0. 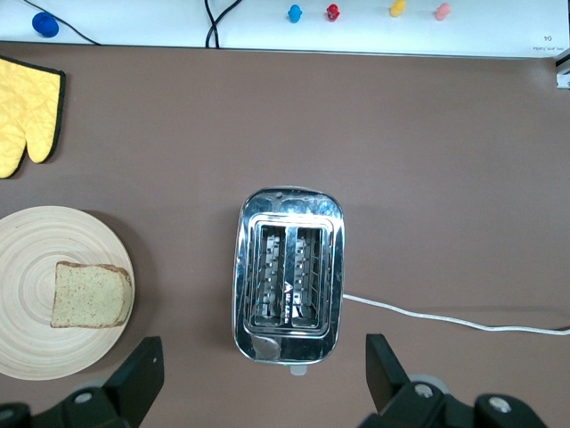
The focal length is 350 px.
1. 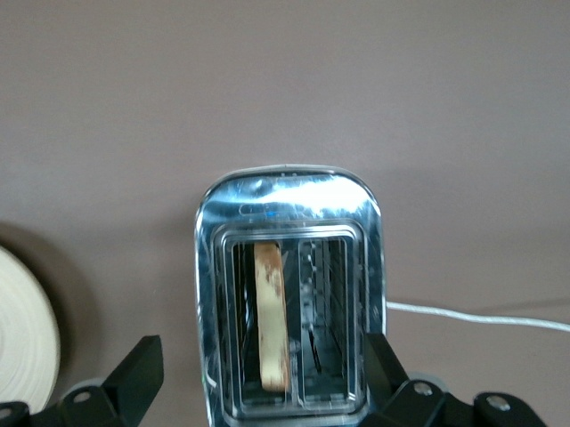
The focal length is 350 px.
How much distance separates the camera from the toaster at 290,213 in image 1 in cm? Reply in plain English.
It's 26.7 centimeters away.

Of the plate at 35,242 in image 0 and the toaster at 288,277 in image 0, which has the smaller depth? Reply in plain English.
Going with the toaster.

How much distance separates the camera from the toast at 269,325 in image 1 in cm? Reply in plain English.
27.4 centimeters or so.

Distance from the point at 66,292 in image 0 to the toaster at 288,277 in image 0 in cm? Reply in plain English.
~41.9 centimeters

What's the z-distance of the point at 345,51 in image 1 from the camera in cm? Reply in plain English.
43.2 centimeters, roughly.

